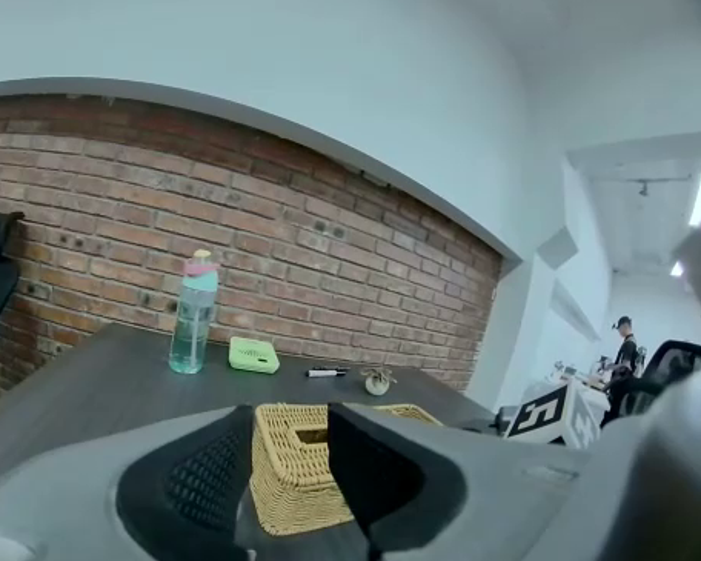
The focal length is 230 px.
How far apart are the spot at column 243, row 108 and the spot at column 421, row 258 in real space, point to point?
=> 84.9 centimetres or so.
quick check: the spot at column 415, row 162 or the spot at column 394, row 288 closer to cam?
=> The nearer one is the spot at column 415, row 162.
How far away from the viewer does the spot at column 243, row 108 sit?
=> I'd say 50.1 centimetres.
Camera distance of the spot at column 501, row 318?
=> About 127.4 centimetres from the camera.
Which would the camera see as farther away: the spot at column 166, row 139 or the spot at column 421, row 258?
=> The spot at column 421, row 258 is farther.
